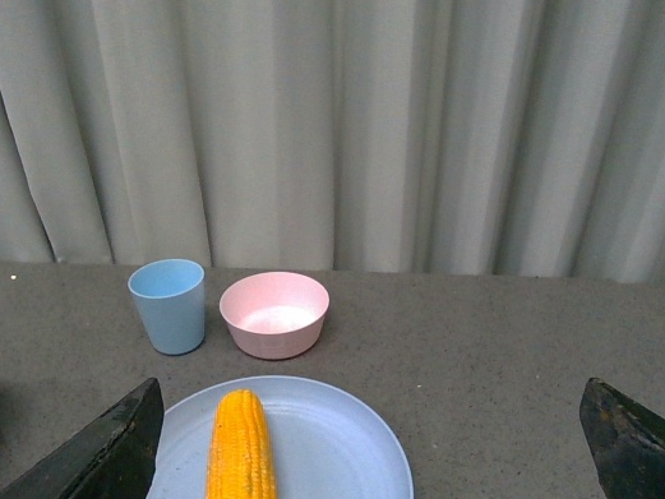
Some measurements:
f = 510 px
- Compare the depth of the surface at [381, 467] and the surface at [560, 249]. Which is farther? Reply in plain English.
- Comparing the surface at [381, 467] with the surface at [560, 249], the object at greater depth is the surface at [560, 249].
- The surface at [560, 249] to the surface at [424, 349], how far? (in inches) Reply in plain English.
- The estimated distance from the surface at [424, 349] to the surface at [560, 249] is 10.5 inches.
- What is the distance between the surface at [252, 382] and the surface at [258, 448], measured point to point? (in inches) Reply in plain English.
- In the real scene, the surface at [252, 382] and the surface at [258, 448] are separated by 3.6 inches, point to point.
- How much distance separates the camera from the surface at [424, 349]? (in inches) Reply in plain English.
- Along the camera's viewing axis, the surface at [424, 349] is 22.0 inches out.
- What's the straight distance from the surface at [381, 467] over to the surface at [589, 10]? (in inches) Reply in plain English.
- A string stretched from the surface at [381, 467] to the surface at [589, 10] would measure 20.2 inches.
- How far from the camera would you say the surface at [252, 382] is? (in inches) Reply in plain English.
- Relative to the camera, the surface at [252, 382] sits at a depth of 18.2 inches.
